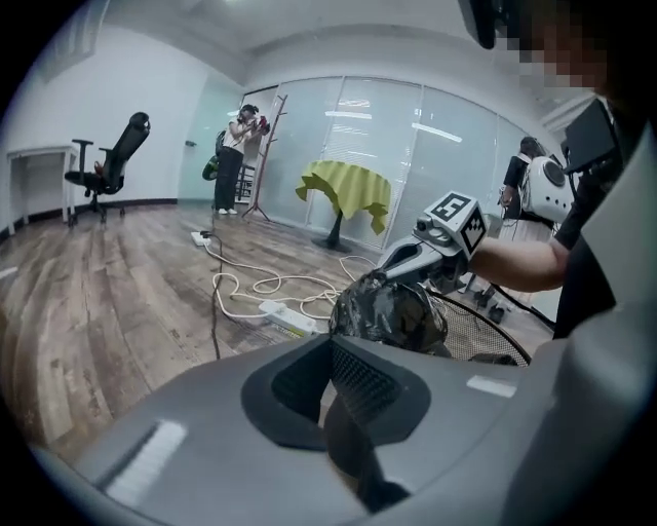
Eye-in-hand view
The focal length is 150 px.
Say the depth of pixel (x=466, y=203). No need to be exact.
0.17 metres
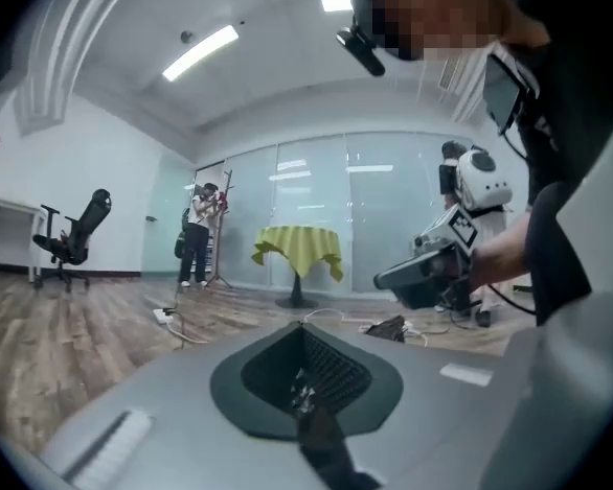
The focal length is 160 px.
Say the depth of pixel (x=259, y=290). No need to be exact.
2.08 metres
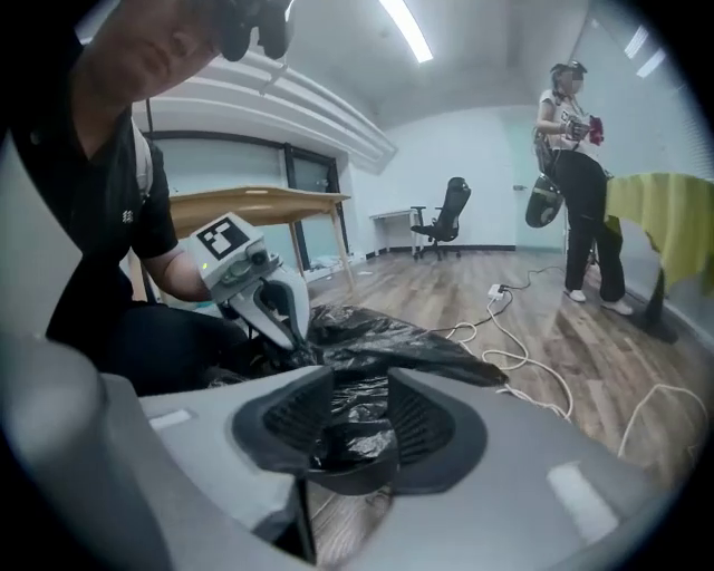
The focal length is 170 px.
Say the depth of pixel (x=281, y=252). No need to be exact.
2.06 metres
